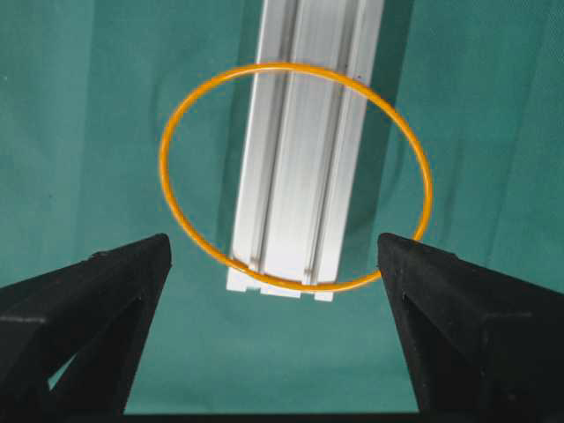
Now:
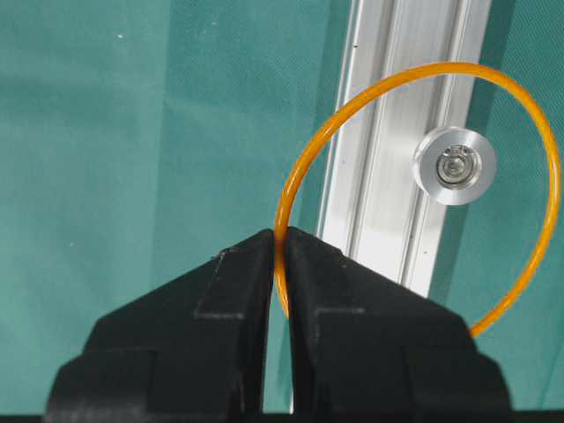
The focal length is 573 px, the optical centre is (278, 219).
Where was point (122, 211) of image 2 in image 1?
[57, 37]
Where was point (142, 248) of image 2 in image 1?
[78, 79]
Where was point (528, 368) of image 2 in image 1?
[474, 226]
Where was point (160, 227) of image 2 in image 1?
[97, 57]
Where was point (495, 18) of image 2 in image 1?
out of view
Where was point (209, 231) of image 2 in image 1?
[147, 63]
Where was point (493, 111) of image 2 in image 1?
out of view
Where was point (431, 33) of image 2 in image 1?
out of view
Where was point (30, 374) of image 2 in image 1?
out of view
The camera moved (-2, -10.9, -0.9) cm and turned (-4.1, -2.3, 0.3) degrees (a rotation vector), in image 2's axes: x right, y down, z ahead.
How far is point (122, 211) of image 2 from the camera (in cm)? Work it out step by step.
Same point in image 1: (57, 37)
Lens distortion: small
Corrected for the turn = (57, 37) rotated by (4.1, 2.3, -0.3) degrees = (77, -5)
Disparity in y = -5 - 211 = -216 px
Pixels from centre = -5 - 219 = -224 px
Depth = (focal length × move down - pixels from centre × move ahead) / disparity = (573 × (-10.9) - (-224) × (-0.9)) / (-216) = (-6245.7 - 201.6) / (-216) = -6447.3 / (-216) = 29.8 cm
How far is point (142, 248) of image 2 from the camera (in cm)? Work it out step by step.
Same point in image 1: (78, 79)
Lens distortion: small
Corrected for the turn = (78, 79) rotated by (4.1, 2.3, -0.3) degrees = (99, 38)
Disparity in y = 38 - 248 = -210 px
Pixels from centre = 38 - 219 = -181 px
Depth = (focal length × move down - pixels from centre × move ahead) / disparity = (573 × (-10.9) - (-181) × (-0.9)) / (-210) = (-6245.7 - 162.9) / (-210) = -6408.6 / (-210) = 30.5 cm
